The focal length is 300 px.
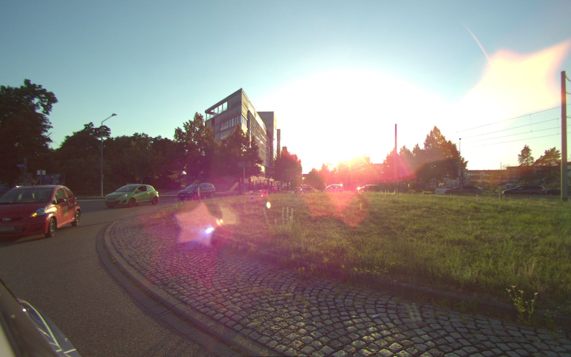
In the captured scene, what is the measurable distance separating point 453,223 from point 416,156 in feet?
219

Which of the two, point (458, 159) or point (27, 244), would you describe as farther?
point (458, 159)

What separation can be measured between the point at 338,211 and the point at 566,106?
19376 mm

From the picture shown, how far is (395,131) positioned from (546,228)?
104 feet

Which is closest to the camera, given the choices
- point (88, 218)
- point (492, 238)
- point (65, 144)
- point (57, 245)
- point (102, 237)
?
point (492, 238)

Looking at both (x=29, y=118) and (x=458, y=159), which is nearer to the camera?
(x=29, y=118)

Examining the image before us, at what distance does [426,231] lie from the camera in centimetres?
705

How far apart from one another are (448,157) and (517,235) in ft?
218

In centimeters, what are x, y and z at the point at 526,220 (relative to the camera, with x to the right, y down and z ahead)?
(692, 117, 835)

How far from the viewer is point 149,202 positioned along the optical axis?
67.9 ft

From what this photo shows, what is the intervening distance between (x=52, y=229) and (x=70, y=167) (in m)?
58.6

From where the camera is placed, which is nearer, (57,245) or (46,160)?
(57,245)

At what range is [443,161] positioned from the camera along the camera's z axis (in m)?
64.7

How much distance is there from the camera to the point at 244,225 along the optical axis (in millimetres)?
8465

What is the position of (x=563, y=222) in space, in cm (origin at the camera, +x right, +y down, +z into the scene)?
(736, 115, 774)

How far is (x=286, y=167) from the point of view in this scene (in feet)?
255

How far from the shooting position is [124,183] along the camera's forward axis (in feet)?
239

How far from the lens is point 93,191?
50.9 m

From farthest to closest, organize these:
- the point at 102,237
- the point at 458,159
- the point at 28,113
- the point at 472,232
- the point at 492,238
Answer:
the point at 458,159, the point at 28,113, the point at 102,237, the point at 472,232, the point at 492,238

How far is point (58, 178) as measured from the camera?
48042 millimetres

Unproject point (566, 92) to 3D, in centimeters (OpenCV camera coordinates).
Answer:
(1878, -544, 1953)

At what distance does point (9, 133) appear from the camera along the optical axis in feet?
126

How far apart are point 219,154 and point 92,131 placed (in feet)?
131
